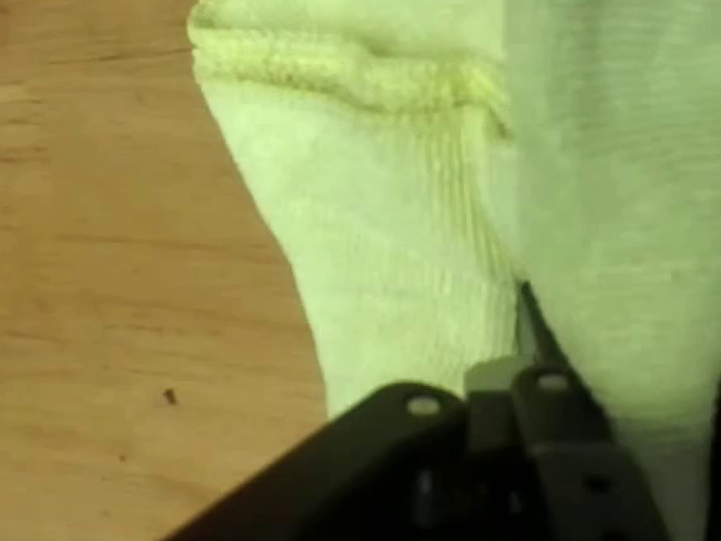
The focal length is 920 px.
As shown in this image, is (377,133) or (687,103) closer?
(687,103)

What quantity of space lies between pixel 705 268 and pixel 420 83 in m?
0.07

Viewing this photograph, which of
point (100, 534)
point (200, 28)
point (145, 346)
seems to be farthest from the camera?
point (100, 534)

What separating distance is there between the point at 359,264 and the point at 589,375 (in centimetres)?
6.9

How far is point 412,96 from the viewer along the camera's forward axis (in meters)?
0.18

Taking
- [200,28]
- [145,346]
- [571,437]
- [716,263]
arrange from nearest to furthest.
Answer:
1. [571,437]
2. [716,263]
3. [200,28]
4. [145,346]

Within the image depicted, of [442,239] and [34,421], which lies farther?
[34,421]

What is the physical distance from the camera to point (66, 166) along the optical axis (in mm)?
253

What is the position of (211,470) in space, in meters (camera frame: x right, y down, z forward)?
(-0.039, 0.053, 0.253)

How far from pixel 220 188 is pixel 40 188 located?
2.37 inches

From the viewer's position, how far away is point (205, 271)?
9.42 inches

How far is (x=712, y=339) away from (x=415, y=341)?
6.9cm

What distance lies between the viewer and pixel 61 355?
0.27 metres

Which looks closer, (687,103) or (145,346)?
(687,103)

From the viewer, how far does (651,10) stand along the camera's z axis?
130 millimetres

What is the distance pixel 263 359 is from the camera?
0.24 meters

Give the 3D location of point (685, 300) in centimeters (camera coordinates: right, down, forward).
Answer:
(4.7, 0.4, 13.1)

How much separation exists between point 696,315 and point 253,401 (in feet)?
0.45

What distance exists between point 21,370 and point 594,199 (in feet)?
0.66

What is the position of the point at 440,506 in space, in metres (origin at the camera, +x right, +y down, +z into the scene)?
(0.011, 0.031, 0.121)

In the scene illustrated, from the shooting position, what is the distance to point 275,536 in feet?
0.32

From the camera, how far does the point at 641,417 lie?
0.426ft

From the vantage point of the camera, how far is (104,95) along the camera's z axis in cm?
24.1
